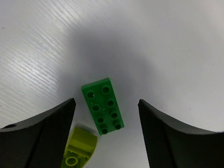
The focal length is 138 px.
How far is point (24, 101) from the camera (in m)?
0.143
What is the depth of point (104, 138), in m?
0.175
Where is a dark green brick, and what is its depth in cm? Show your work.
Location: (104, 111)
Edges: (90, 111), (116, 102)
Apparent size = sqrt((116 - 90)^2 + (111 - 102)^2) = 28 px
True size: about 3.1 cm
Depth = focal length * true size / apparent size = 138 * 3.1 / 28 = 15.3 cm
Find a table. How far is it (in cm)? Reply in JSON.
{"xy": [157, 42], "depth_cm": 14.3}
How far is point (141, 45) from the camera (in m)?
0.141
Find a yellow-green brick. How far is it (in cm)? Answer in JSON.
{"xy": [79, 151], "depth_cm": 14.9}
